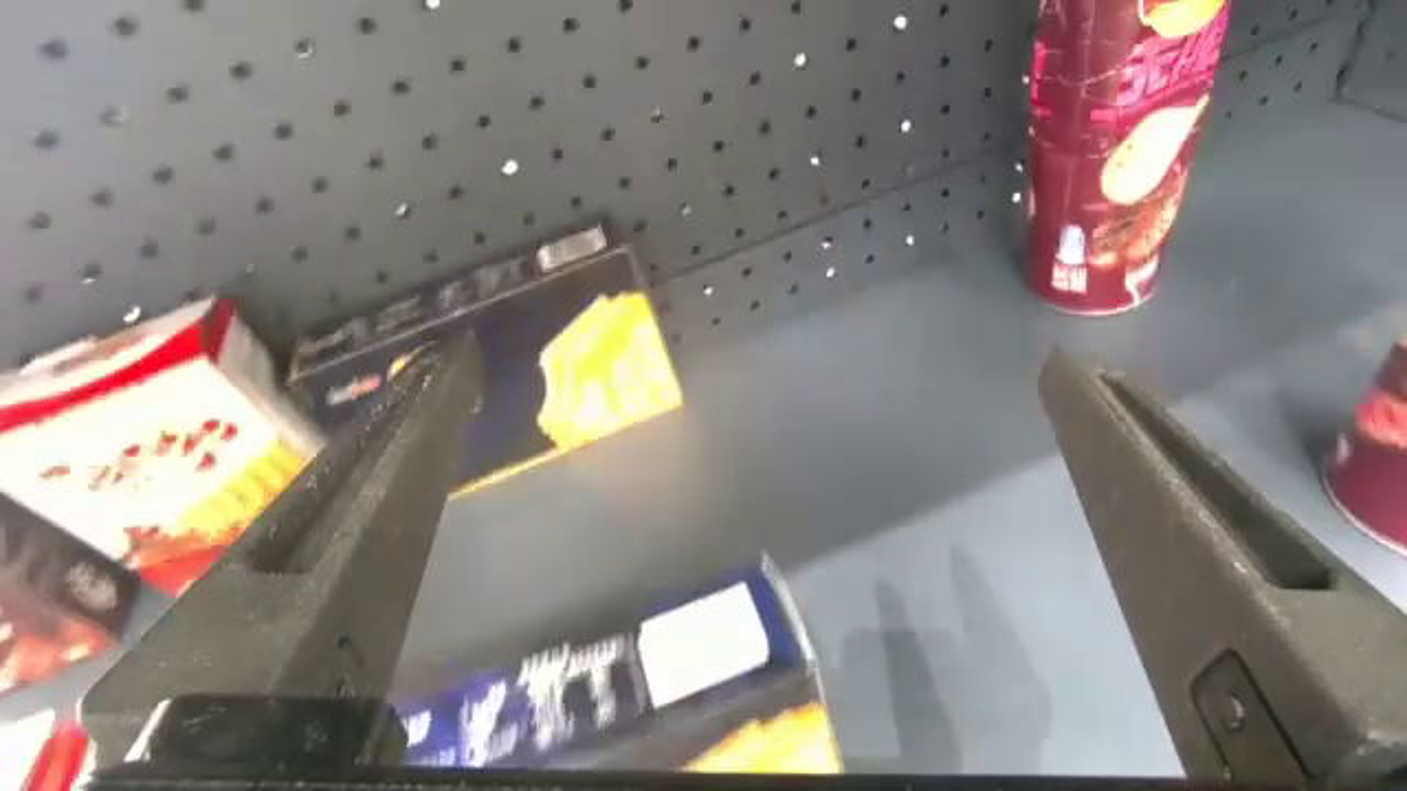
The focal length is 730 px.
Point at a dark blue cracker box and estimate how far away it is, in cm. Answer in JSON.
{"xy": [687, 693], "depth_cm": 16.8}
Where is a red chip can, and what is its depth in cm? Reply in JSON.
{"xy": [1126, 51], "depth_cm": 27.5}
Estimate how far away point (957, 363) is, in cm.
36.3
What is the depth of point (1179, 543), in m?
0.078
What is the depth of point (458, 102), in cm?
28.9
